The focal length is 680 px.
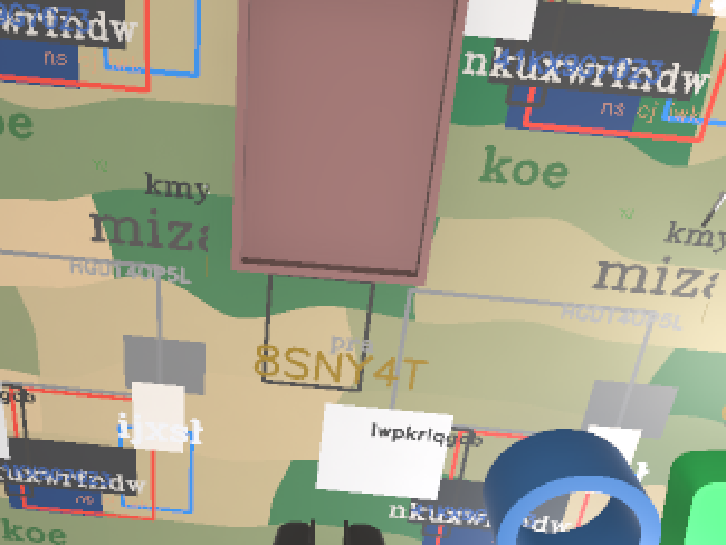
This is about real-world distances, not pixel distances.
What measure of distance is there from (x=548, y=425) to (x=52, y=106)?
36.2 cm

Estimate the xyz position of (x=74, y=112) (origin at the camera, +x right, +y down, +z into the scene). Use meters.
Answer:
(-0.161, -0.089, 0.375)

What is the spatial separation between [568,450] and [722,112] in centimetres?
21.2

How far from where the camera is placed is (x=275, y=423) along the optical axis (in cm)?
45.3

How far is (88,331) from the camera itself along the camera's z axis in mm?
424

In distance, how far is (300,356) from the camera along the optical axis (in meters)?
0.434

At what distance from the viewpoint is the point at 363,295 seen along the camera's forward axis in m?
0.420

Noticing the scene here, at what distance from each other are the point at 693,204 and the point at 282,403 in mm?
272

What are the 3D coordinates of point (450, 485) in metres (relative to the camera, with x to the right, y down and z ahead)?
(0.060, 0.148, 0.475)

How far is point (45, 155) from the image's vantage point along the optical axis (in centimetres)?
38.3

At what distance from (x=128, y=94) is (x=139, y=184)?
0.164 ft

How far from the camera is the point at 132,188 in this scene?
0.391 m

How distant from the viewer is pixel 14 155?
1.253 ft

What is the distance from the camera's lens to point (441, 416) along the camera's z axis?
0.454 metres
